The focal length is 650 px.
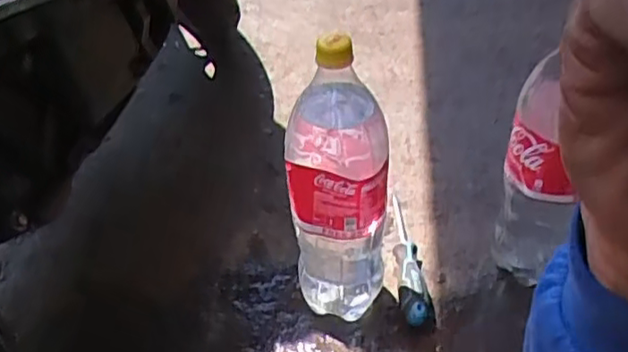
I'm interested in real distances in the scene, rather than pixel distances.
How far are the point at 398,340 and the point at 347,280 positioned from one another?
0.090 meters

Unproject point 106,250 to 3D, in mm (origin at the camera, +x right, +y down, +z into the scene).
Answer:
(-265, 95, 825)

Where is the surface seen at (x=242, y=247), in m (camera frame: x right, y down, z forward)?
(-0.090, 0.091, 0.815)

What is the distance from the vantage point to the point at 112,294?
0.777m

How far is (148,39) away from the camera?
717 mm

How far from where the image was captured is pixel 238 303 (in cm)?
75.5

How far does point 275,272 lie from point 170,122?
312 mm

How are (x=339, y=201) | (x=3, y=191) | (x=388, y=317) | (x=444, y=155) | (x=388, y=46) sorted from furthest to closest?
(x=388, y=46)
(x=444, y=155)
(x=388, y=317)
(x=339, y=201)
(x=3, y=191)

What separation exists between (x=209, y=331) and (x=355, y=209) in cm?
25.3

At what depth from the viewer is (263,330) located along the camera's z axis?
72.4 cm

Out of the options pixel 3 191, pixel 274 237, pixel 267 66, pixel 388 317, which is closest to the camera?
pixel 3 191

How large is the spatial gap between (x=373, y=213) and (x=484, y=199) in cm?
33.5

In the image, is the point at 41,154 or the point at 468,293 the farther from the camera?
the point at 468,293

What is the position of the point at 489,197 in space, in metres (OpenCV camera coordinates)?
(0.243, 0.030, 0.894)

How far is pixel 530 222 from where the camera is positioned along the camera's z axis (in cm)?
72.0

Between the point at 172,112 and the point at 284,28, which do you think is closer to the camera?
the point at 172,112

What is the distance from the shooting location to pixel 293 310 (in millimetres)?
732

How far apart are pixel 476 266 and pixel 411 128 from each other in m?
0.286

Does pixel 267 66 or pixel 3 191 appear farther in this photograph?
pixel 267 66

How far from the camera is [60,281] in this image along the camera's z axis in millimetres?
767

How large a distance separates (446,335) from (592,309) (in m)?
0.527

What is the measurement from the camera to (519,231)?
0.728 m

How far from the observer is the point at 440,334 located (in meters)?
0.721
